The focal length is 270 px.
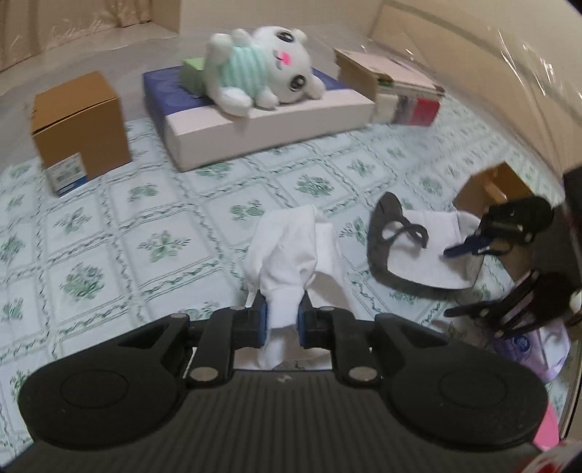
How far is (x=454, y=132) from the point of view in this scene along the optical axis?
23.63 inches

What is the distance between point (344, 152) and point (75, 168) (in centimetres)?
39.2

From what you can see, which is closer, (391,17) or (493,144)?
(493,144)

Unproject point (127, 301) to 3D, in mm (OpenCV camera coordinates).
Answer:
(-143, 65, 212)

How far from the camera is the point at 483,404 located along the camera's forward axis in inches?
1.52

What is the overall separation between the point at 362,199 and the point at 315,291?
0.22 metres

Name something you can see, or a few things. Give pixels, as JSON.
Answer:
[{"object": "purple packet", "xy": [527, 345]}]

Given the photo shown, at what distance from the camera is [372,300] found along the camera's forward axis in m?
0.26

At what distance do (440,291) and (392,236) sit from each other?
0.10 meters

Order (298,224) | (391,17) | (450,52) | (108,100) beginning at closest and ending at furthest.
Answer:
(298,224), (108,100), (450,52), (391,17)

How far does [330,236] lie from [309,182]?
0.621 ft

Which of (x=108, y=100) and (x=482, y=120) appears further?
(x=482, y=120)

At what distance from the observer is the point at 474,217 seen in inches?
11.46

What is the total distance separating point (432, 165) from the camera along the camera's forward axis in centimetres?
44.9

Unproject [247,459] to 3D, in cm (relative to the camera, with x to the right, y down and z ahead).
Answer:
(-0.6, 4.0, 3.4)

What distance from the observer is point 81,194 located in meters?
0.27

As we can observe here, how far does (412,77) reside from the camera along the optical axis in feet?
1.64

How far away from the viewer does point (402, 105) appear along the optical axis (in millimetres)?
502
